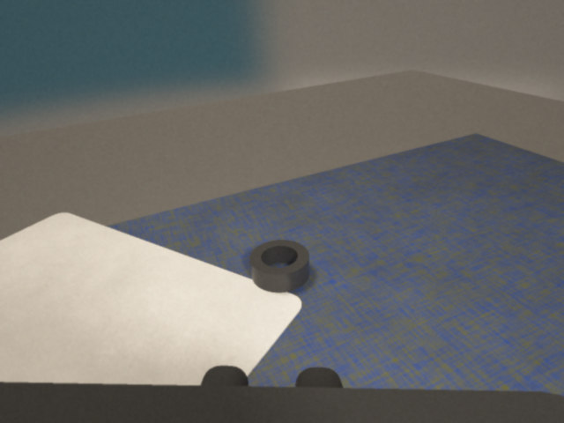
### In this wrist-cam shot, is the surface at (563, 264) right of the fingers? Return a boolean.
true

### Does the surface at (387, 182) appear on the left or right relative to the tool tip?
right

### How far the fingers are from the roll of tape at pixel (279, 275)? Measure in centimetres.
20.9 cm

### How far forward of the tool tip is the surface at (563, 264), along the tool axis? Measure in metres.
0.230 m

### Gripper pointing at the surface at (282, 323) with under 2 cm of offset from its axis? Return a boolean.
false

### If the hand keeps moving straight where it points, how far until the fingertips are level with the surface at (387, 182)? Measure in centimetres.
39.4 cm

